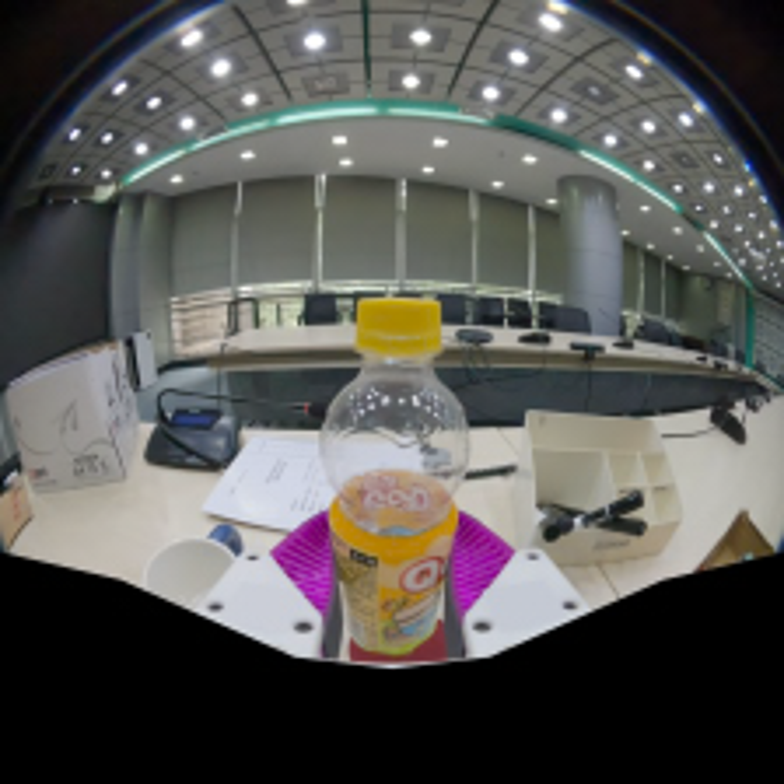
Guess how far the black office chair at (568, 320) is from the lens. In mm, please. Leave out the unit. 2876
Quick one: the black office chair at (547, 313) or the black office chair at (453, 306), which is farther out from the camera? black office chair at (547, 313)
